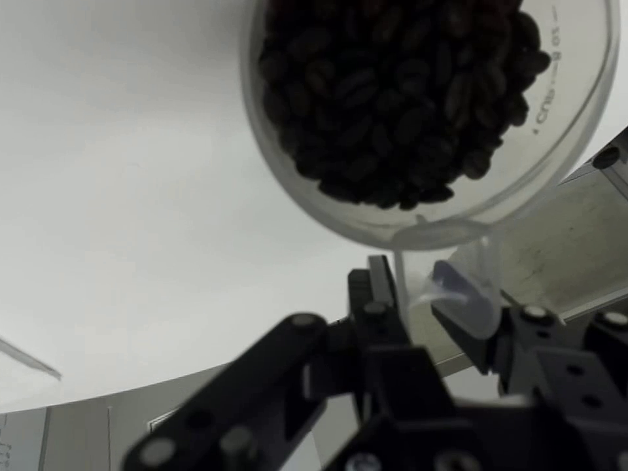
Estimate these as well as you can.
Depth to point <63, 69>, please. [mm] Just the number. 212
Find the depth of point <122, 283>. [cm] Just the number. 34.3
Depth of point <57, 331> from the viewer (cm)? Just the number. 36.8
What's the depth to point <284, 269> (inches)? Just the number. 15.3
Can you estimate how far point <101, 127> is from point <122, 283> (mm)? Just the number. 139
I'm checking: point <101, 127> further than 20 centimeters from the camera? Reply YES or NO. YES
